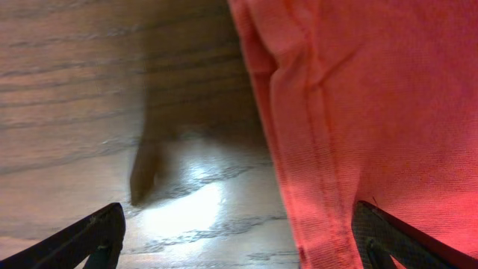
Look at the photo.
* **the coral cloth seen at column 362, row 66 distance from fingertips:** 7.3 centimetres.
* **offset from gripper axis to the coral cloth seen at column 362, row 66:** Right by 4.2 centimetres, up by 5.8 centimetres.
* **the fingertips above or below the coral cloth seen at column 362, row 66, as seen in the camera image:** Below.
